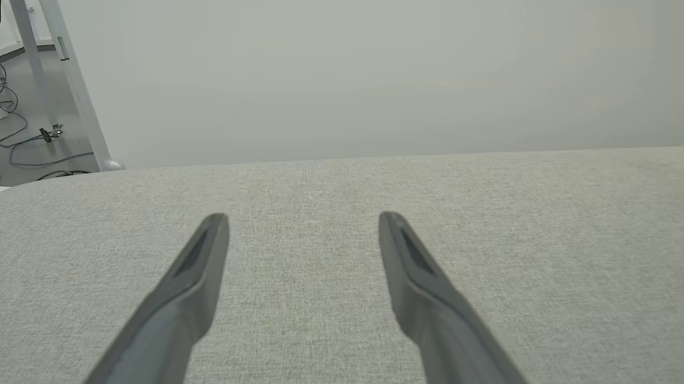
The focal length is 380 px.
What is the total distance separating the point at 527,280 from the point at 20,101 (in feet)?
7.40

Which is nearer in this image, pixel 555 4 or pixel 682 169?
pixel 682 169

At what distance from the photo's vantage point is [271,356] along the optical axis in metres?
0.20

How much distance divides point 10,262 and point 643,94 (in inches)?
32.17

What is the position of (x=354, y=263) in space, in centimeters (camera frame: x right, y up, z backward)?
(0.8, -4.8, -25.6)

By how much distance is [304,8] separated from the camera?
1.707 ft

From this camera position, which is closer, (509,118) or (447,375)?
(447,375)

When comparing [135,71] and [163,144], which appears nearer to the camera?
[135,71]

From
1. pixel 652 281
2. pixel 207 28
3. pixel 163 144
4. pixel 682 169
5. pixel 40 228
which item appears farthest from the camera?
pixel 163 144

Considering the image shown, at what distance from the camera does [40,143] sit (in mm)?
1295

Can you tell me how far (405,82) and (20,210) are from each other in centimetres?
51.5

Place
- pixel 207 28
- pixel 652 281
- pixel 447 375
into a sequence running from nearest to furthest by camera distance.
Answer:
1. pixel 447 375
2. pixel 652 281
3. pixel 207 28

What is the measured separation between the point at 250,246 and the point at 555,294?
0.638 feet

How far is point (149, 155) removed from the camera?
634 mm

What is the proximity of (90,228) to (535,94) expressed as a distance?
2.028 feet

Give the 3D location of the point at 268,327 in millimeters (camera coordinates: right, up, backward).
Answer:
(-41, -77, -211)

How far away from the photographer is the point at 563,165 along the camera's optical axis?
0.39m

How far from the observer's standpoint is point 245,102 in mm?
591

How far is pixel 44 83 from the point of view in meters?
1.25

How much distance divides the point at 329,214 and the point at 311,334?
0.11 metres

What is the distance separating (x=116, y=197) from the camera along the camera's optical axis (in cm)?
33.0

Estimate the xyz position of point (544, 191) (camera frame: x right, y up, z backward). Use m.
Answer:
(0.168, 0.000, -0.342)

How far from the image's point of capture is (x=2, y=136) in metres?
1.33
